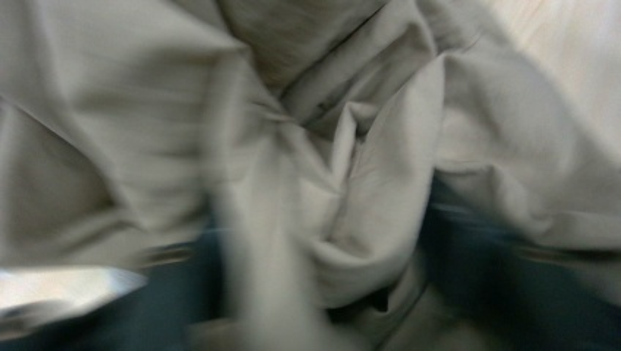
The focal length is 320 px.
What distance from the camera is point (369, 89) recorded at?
10.9 cm

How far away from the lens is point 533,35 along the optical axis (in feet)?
0.599

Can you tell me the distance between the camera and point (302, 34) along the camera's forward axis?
0.317 ft

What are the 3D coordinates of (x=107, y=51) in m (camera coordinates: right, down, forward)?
(-0.049, -0.030, 0.076)

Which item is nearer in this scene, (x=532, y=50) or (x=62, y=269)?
(x=62, y=269)

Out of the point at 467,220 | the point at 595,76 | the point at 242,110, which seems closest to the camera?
the point at 467,220

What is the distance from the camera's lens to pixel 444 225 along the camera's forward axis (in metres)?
0.072

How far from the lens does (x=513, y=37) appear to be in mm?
181

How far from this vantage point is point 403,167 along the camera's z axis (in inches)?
3.25

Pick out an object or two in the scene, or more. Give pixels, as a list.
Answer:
- cloth (366, 182)

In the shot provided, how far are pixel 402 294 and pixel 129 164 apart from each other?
0.269 ft

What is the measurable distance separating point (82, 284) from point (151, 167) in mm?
66

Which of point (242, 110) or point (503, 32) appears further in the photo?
point (503, 32)

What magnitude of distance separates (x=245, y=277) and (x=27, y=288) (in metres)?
0.099

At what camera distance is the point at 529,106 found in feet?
0.421

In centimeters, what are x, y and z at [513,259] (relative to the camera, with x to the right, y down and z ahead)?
(3.8, 1.6, 5.9)

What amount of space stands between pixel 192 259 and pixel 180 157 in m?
0.036

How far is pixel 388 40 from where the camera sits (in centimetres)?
10.4
